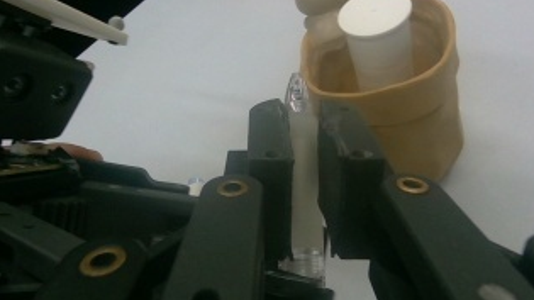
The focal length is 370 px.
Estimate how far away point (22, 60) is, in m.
0.118
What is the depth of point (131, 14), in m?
0.506
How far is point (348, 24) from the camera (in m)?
0.136
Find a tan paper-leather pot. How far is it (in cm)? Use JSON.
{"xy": [411, 109], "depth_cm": 14.2}
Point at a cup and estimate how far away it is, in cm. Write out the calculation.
Position in the image: (373, 19)
Endpoints: (350, 46), (408, 29)
Apparent size = √((408 - 350)² + (46 - 29)²) = 60 px
Real size ≈ 2.1 cm
Distance = focal length · real size / apparent size = 370 · 2.1 / 60 = 12.9 cm
